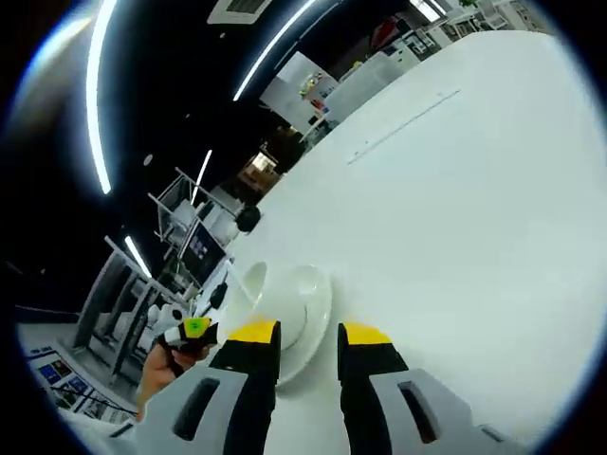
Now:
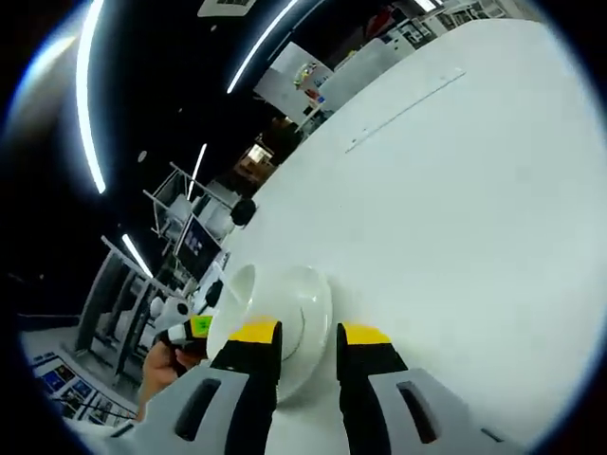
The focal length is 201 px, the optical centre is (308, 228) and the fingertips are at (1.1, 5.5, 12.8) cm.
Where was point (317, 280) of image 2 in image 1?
[320, 281]
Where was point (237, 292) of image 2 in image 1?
[248, 288]
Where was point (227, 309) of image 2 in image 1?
[237, 305]
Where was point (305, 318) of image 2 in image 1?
[308, 316]
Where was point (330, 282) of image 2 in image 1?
[333, 283]
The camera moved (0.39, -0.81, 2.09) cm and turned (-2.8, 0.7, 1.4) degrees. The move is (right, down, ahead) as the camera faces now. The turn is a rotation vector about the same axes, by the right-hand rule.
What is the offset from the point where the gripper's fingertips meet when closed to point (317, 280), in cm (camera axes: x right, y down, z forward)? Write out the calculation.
Same point in image 1: (320, 281)
Lens distortion: too large to triangulate
Depth by eye ≈ 17.7 cm
Right of the camera = (x − centre x) × depth ÷ focal length = (317 − 308) × 17.7 ÷ 201 = 0.8 cm
Down from the camera = (y − centre y) × depth ÷ focal length = (280 − 228) × 17.7 ÷ 201 = 4.6 cm
From the fingertips = (right, down, depth) − fingertips = (0.8, 4.6, 17.7) − (1.1, 5.5, 12.8) = (-0.3, -0.9, 4.9) cm
Between the fingers? no
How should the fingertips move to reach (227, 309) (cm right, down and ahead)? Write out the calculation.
Same point in image 1: (237, 305)
Lens distortion: too large to triangulate
Depth by eye ≈ 17.8 cm
Right of the camera ≈ -8.2 cm
Down from the camera ≈ 8.1 cm
From the fingertips = (right, down, depth) − fingertips = (-8.2, 8.1, 17.8) − (1.1, 5.5, 12.8) = (-9.3, 2.6, 5.0) cm
Between the fingers? no
